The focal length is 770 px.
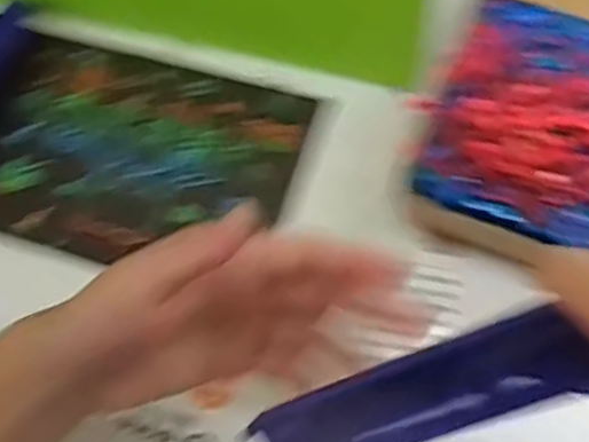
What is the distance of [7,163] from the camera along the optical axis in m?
0.468

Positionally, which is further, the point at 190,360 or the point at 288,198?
the point at 288,198

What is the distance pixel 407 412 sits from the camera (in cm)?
27.8

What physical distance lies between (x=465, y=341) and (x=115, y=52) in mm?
321

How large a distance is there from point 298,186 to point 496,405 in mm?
219

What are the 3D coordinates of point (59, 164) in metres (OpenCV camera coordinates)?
(-0.141, -0.035, 0.471)

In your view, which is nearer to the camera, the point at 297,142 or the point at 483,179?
the point at 483,179

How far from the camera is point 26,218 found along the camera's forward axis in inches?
17.92

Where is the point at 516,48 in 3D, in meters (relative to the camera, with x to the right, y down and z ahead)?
(0.122, -0.095, 0.416)

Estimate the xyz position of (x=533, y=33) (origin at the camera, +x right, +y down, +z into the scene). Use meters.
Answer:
(0.133, -0.105, 0.421)

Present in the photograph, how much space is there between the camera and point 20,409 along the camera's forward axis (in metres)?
0.325

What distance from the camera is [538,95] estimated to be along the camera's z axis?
40.5 cm

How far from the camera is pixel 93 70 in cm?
49.5

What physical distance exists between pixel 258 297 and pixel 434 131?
14.2cm

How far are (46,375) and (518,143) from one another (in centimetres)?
24.4

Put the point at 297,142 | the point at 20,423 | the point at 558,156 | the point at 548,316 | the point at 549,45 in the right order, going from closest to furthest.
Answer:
1. the point at 548,316
2. the point at 20,423
3. the point at 558,156
4. the point at 549,45
5. the point at 297,142

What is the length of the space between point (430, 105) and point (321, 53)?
20.0cm

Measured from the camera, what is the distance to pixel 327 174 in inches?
18.41

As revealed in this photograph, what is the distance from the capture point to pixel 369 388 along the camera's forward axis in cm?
27.4

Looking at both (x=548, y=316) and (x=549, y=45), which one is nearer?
(x=548, y=316)

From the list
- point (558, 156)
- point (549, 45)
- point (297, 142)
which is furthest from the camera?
point (297, 142)

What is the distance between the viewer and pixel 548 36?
16.61 inches
